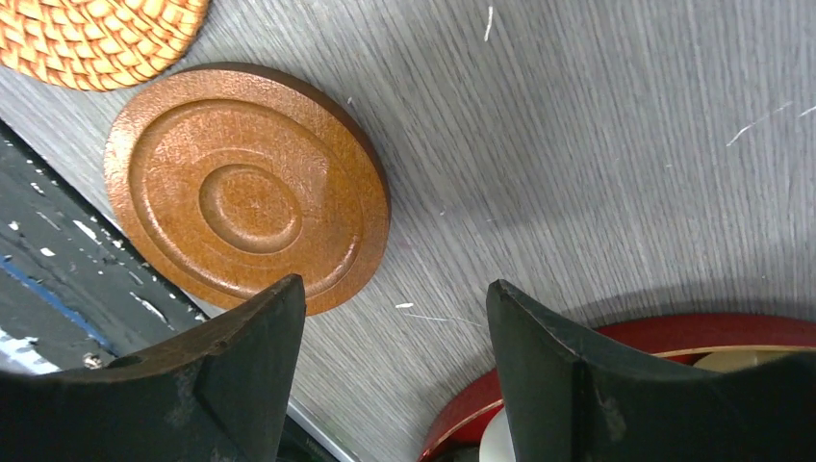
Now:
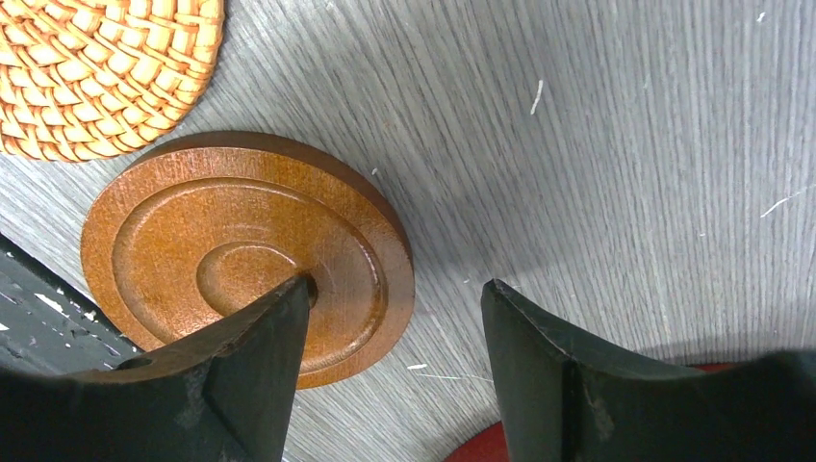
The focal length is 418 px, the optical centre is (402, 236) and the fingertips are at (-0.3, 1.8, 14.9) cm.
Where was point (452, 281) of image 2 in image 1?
[429, 213]
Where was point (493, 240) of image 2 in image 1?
[463, 169]
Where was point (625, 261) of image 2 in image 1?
[595, 194]
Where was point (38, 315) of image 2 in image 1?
[76, 241]
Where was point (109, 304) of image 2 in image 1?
[128, 223]
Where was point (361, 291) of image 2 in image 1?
[342, 216]
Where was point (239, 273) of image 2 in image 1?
[236, 200]
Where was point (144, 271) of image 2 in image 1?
[156, 194]
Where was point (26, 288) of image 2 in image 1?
[67, 215]
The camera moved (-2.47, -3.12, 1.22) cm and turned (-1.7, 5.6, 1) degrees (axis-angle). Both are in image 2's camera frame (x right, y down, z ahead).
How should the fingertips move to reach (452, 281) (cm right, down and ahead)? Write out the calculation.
Same point in image 1: (429, 213)
Lens distortion: small
Without the rotation = (429, 213) rotated by (1.7, -5.6, -1) degrees = (388, 200)
Shift in y = 200 - 281 = -81 px
Pixels from centre = 200 - 236 = -36 px
Depth = (focal length * move down - pixels from centre * move ahead) / shift = (418 * (-3.12) - (-36) * 1.22) / (-81) = (-1304.16 - (-43.92)) / (-81) = -1260.24 / (-81) = 15.6 cm
Right of the camera = (x - centre x) * depth / focal length = (452 - 402) * 15.6 / 418 = 1.9 cm
Down from the camera = (y - centre y) * depth / focal length = (281 - 236) * 15.6 / 418 = 1.7 cm
From the fingertips = (right, down, depth) - fingertips = (1.9, 1.7, 15.6) - (-0.3, 1.8, 14.9) = (2.2, -0.1, 0.7) cm
Between the fingers? maybe
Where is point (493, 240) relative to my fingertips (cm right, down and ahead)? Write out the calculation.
Same point in image 1: (463, 169)
Lens distortion: small
Without the rotation = (463, 169) rotated by (1.7, -5.6, -1) degrees = (421, 156)
Shift in y = 156 - 240 = -84 px
Pixels from centre = 156 - 236 = -80 px
Depth = (focal length * move down - pixels from centre * move ahead) / shift = (418 * (-3.12) - (-80) * 1.22) / (-84) = (-1304.16 - (-97.6)) / (-84) = -1206.56 / (-84) = 14.4 cm
Right of the camera = (x - centre x) * depth / focal length = (493 - 402) * 14.4 / 418 = 3.1 cm
Down from the camera = (y - centre y) * depth / focal length = (240 - 236) * 14.4 / 418 = 0.1 cm
From the fingertips = (right, down, depth) - fingertips = (3.1, 0.1, 14.4) - (-0.3, 1.8, 14.9) = (3.4, -1.7, -0.5) cm
Between the fingers? maybe
